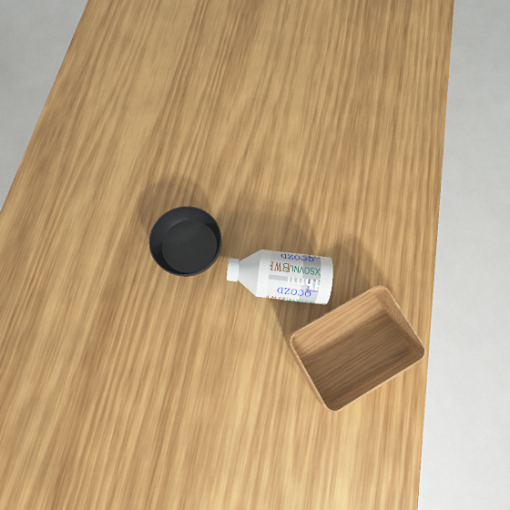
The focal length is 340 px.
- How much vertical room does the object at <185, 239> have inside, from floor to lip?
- 3.0 cm.
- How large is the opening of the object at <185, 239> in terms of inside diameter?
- 9.5 cm.
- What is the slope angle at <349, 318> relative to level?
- 0 degrees.
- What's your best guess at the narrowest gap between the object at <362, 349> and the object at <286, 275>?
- 1.0 cm.
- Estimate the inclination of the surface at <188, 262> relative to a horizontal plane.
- 0 degrees.
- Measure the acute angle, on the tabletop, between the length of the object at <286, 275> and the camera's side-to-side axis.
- 7 degrees.
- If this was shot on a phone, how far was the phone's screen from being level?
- 14 degrees.
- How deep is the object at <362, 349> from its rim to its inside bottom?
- 4.3 cm.
